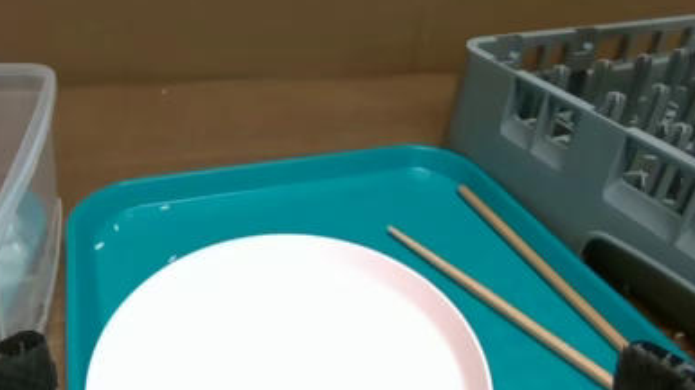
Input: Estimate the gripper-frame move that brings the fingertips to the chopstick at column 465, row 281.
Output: right: 3.1 inches, down: 6.1 inches and forward: 8.7 inches
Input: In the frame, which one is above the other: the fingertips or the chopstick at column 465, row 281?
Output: the chopstick at column 465, row 281
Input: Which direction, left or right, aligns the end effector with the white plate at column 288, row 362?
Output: left
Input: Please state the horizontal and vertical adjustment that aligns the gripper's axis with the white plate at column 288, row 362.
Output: left: 1.0 inches and down: 6.0 inches
